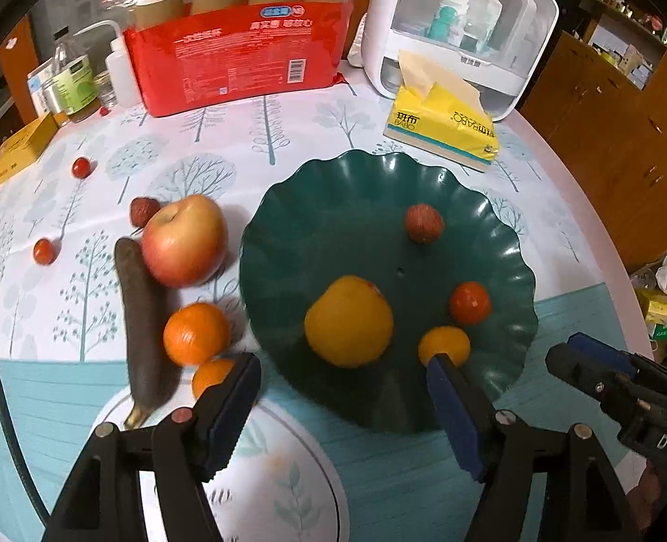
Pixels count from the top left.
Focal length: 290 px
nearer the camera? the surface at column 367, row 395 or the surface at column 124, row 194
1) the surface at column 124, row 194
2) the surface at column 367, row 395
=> 2
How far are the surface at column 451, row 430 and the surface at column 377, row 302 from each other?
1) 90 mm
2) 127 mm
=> 1
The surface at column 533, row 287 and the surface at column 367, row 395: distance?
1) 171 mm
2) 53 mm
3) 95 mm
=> 1
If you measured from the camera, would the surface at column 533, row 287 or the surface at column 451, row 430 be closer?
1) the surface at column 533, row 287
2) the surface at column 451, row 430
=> 2
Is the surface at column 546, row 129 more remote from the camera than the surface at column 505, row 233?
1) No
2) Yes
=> 2
